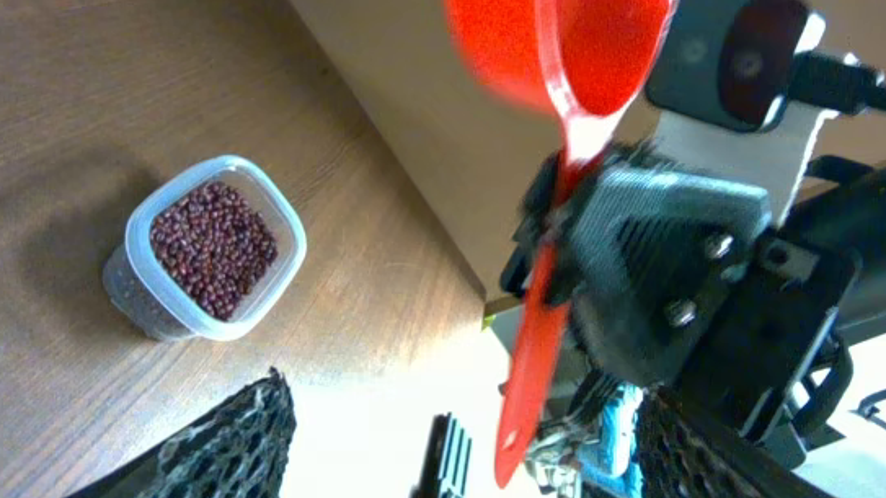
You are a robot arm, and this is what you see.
Measure how far the container at (149,296) is from the gripper's fingertips. -> 13.6 in
